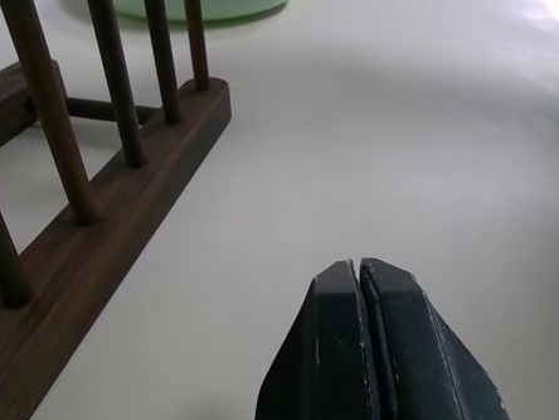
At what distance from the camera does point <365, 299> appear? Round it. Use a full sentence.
As far as I can tell, point <365, 299> is 3 inches from the camera.

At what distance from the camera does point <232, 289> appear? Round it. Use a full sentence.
As far as I can tell, point <232, 289> is 7 inches from the camera.

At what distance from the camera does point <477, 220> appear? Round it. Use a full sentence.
As far as I can tell, point <477, 220> is 8 inches from the camera.

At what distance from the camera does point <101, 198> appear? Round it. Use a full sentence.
As far as I can tell, point <101, 198> is 7 inches from the camera.

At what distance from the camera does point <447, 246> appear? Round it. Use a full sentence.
As far as I can tell, point <447, 246> is 7 inches from the camera.

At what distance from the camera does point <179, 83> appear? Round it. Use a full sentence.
As far as I can tell, point <179, 83> is 12 inches from the camera.

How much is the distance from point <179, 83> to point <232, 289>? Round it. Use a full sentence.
The straight-line distance between point <179, 83> and point <232, 289> is 7 inches.

